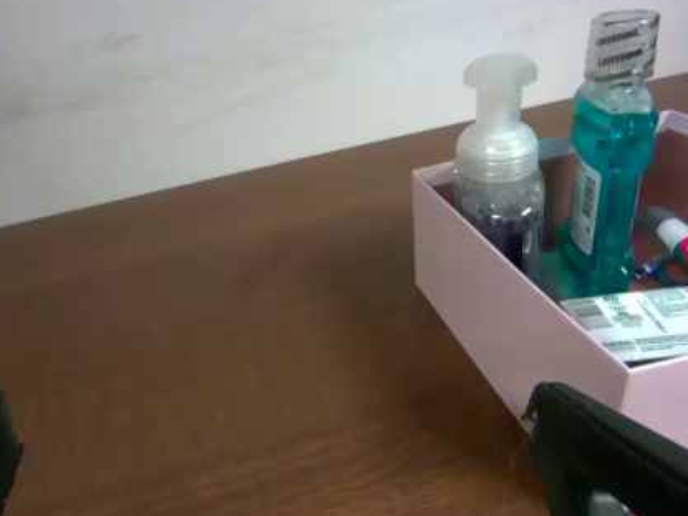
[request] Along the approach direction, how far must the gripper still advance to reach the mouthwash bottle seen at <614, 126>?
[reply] Roughly 21.5 cm ahead of the tips.
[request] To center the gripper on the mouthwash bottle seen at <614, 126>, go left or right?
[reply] I'd say right.
